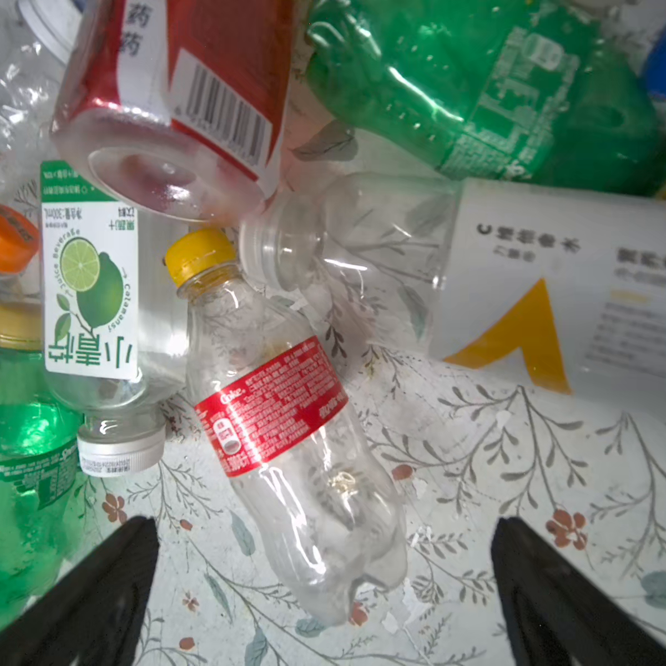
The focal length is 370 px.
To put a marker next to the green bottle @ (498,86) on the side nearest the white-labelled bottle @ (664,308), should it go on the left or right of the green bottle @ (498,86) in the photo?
right

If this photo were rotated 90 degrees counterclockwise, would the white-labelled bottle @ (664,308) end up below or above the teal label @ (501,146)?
above

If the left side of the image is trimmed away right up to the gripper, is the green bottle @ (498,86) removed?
no

